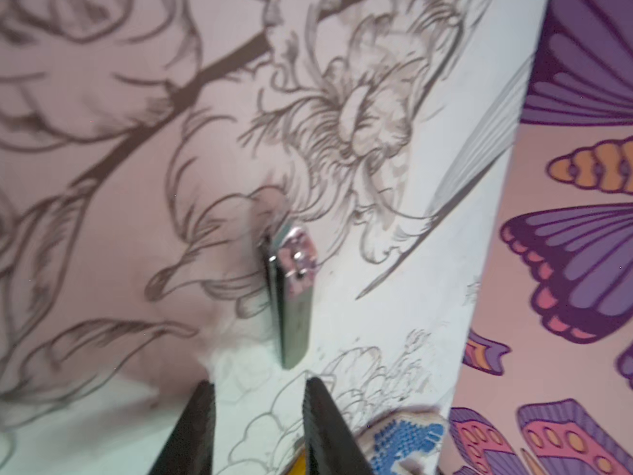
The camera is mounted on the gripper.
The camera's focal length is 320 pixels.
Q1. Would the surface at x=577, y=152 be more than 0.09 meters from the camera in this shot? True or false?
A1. true

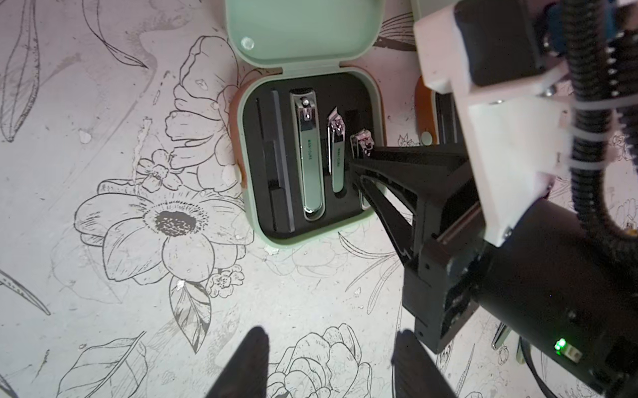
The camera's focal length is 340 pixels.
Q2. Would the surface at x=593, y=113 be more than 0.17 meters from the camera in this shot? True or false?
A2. false

